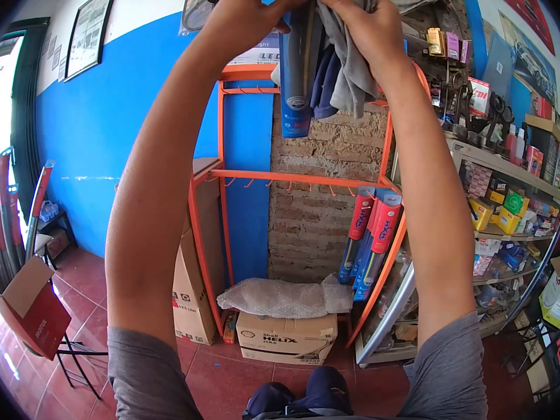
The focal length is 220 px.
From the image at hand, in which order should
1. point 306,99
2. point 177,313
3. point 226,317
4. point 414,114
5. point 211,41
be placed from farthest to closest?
point 226,317
point 177,313
point 306,99
point 414,114
point 211,41

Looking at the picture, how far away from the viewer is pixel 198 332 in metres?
0.907

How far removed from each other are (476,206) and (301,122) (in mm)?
633

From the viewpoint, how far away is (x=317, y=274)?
1.139 m

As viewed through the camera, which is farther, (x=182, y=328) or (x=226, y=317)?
(x=226, y=317)

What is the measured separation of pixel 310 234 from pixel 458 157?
2.451ft

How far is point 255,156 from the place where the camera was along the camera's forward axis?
0.858 metres

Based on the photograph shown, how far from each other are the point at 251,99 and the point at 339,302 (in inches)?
35.22

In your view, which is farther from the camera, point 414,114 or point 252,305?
point 252,305

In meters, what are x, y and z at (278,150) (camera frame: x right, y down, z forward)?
(-0.007, -0.247, 0.864)

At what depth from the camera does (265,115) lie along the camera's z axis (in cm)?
77.9

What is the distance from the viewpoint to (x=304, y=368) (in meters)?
0.848

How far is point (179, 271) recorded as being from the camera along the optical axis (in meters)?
0.682

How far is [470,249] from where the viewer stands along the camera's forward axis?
160 millimetres

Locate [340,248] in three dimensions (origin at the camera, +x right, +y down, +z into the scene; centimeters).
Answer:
(30.6, 19.3, 104.5)

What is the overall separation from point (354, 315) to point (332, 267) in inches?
13.10

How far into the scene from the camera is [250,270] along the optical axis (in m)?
1.129

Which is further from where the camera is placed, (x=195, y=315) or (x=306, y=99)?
(x=195, y=315)

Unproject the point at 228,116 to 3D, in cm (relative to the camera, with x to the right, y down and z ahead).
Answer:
(-21.5, -38.3, 81.2)

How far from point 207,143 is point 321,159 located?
488 millimetres

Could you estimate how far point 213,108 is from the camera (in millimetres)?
767

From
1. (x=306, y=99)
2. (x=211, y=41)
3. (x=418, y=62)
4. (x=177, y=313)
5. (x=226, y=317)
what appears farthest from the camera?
(x=226, y=317)

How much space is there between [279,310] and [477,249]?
0.841 metres
